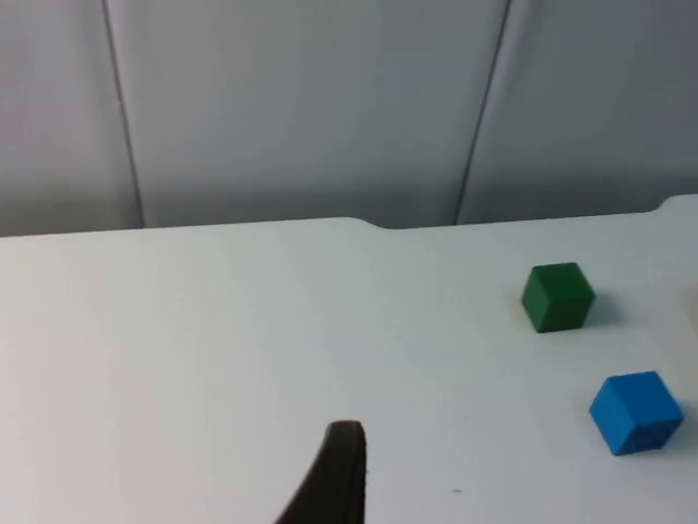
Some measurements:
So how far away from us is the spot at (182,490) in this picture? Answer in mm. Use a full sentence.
The spot at (182,490) is at a depth of 549 mm.
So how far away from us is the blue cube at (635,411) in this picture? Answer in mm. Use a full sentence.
The blue cube at (635,411) is at a depth of 569 mm.
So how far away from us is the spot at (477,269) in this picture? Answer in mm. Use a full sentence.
The spot at (477,269) is at a depth of 762 mm.
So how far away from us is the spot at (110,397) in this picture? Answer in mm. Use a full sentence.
The spot at (110,397) is at a depth of 611 mm.
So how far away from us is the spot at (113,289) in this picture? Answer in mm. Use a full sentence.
The spot at (113,289) is at a depth of 710 mm.
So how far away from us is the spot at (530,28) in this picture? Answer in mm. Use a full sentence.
The spot at (530,28) is at a depth of 734 mm.
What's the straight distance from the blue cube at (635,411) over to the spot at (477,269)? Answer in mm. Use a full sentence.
The straight-line distance between the blue cube at (635,411) and the spot at (477,269) is 247 mm.
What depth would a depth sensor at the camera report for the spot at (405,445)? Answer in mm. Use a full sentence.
Along the camera's viewing axis, the spot at (405,445) is 588 mm out.
